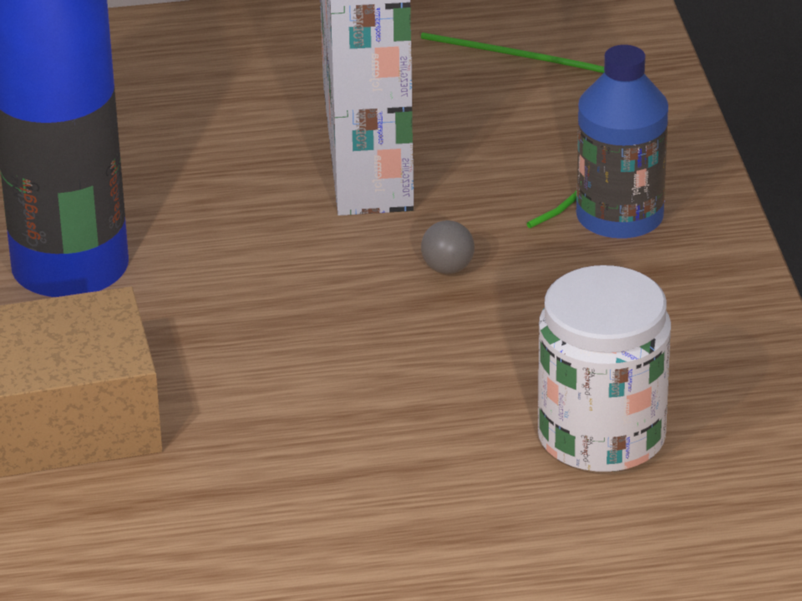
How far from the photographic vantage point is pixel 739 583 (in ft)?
6.79

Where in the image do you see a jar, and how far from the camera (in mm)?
(603, 369), 2103 mm

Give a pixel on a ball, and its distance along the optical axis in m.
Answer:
(447, 247), 2.323 m

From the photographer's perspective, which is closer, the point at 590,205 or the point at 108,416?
the point at 108,416

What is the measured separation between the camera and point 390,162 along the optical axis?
7.828ft

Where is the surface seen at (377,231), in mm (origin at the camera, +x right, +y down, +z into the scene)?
(-18, -52, 2395)

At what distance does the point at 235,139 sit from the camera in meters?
2.50

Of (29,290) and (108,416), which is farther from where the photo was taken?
(29,290)

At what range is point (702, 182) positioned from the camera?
8.007ft

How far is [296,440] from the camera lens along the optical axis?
2197 mm

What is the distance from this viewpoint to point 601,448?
2.14m

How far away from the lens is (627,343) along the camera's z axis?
2.10m

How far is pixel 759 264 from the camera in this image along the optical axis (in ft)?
7.72

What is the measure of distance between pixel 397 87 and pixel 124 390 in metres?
0.35

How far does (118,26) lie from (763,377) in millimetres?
691

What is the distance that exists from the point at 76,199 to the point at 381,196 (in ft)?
0.82

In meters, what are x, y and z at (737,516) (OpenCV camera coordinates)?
(0.226, 0.145, 2.125)

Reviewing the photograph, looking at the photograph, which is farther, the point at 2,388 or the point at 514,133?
the point at 514,133

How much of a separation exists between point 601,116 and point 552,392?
279 mm
